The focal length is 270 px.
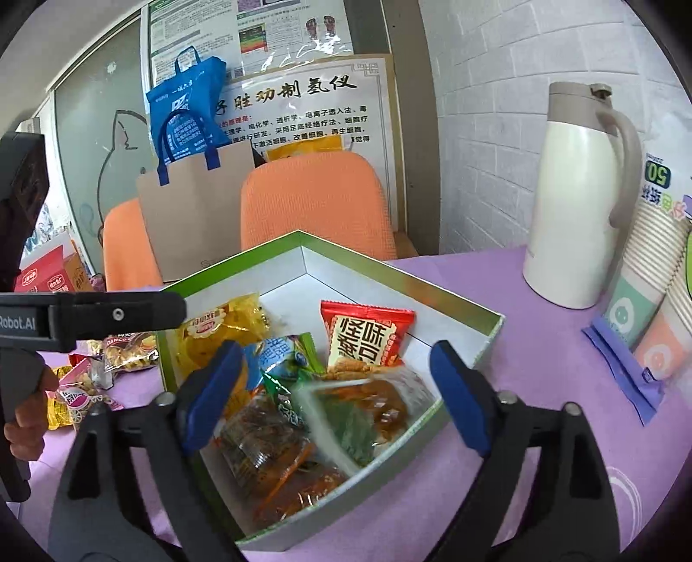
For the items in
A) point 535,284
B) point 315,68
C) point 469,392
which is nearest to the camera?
point 469,392

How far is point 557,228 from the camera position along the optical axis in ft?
0.702

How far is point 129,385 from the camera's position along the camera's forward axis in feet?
0.715

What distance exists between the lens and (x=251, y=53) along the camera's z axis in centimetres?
66.1

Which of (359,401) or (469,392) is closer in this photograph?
(469,392)

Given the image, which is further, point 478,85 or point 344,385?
point 478,85

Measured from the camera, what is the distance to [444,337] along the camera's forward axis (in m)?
0.211

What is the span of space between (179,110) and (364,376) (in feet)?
2.991

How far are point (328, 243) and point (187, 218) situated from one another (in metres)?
0.608

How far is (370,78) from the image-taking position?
70.8cm

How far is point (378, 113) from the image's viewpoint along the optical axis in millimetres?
787

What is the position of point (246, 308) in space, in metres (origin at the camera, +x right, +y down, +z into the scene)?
(-0.080, 0.034, 0.232)

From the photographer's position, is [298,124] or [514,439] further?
[298,124]

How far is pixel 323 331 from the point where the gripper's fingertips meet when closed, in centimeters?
15.0

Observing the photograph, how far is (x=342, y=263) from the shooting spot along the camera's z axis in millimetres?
295

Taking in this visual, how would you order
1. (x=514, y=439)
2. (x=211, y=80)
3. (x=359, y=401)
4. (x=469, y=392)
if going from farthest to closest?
(x=211, y=80) → (x=359, y=401) → (x=469, y=392) → (x=514, y=439)

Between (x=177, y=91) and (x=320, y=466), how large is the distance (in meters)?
1.056

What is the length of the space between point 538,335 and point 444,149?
2.483 ft

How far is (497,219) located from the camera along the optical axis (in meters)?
0.534

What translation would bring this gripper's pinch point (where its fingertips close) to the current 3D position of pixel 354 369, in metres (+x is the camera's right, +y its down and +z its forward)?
(0.013, 0.033, 0.050)

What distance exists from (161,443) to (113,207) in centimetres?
147.7

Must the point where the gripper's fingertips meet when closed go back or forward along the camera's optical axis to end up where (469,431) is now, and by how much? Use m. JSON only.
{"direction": "back", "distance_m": 0.063}

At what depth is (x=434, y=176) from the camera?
88.4 cm

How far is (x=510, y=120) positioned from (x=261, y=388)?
1.966ft

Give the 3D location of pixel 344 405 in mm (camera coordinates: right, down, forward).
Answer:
(6, 82, 148)

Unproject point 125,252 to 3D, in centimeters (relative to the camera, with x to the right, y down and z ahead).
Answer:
(-78.6, -7.3, 77.2)

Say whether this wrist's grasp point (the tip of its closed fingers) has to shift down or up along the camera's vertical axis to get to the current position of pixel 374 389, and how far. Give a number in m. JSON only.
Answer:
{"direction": "down", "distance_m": 0.039}
